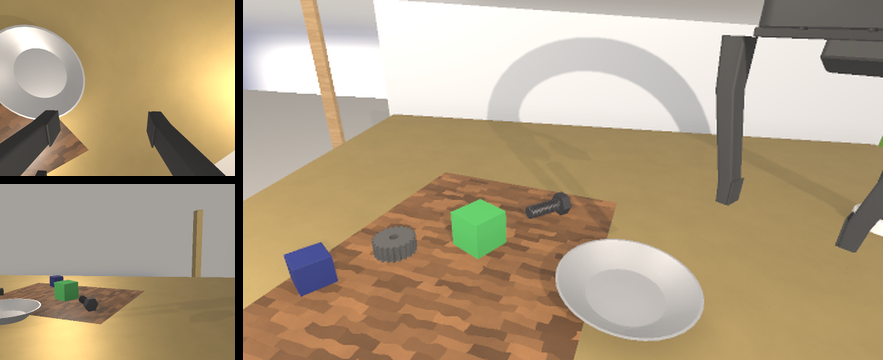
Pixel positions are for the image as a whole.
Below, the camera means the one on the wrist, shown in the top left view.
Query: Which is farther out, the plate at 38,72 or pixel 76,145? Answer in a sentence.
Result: Of the pair the plate at 38,72 and pixel 76,145, the one farther out is pixel 76,145.
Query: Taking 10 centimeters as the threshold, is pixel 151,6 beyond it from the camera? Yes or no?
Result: Yes
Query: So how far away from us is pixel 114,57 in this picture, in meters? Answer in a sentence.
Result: From where the picture was taken, pixel 114,57 is about 0.261 meters away.
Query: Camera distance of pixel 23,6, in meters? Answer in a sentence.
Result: In this image, the depth of pixel 23,6 is roughly 0.226 meters.
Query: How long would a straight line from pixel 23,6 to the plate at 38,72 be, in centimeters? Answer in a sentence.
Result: The real-world distance between pixel 23,6 and the plate at 38,72 is approximately 10.3 centimeters.
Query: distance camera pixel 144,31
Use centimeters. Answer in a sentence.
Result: The estimated depth of pixel 144,31 from the camera is 24.7 centimeters.
